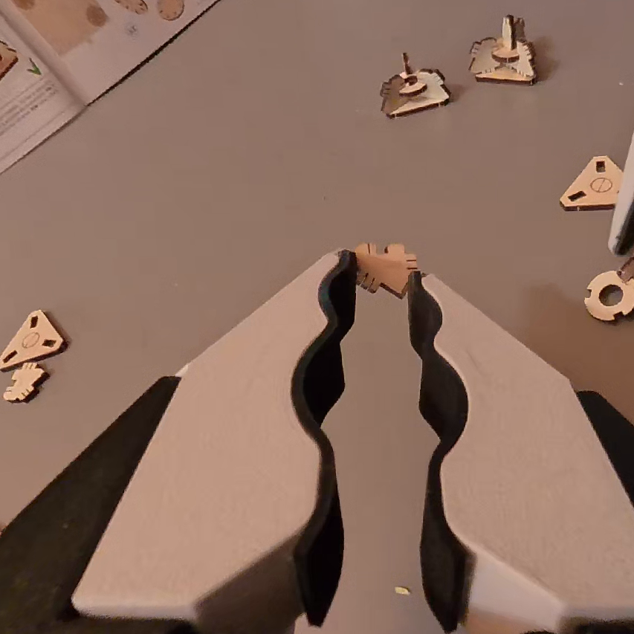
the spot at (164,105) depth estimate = 353 millimeters.
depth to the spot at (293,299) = 118 millimeters.
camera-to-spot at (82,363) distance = 255 millimeters.
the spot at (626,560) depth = 64 millimeters.
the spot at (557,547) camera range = 66 millimeters.
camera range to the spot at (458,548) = 69 millimeters.
